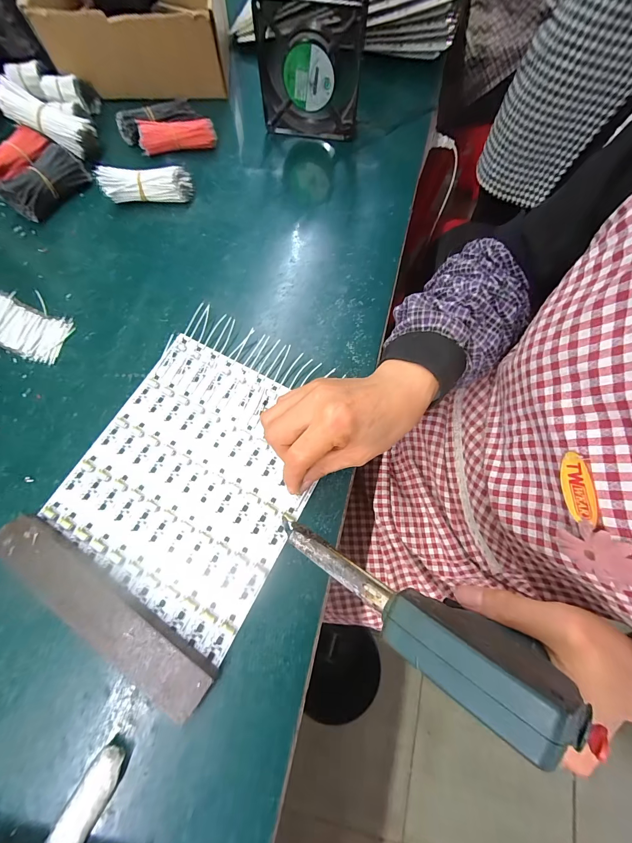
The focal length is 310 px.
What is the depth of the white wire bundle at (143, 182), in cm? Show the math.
Edge pixels: (97, 184), (193, 184)
True span ≈ 11.6 cm
Apparent span = 193 - 97 = 96 px
Depth = focal length · true span / apparent span = 310 · 11.6 / 96 = 37.5 cm
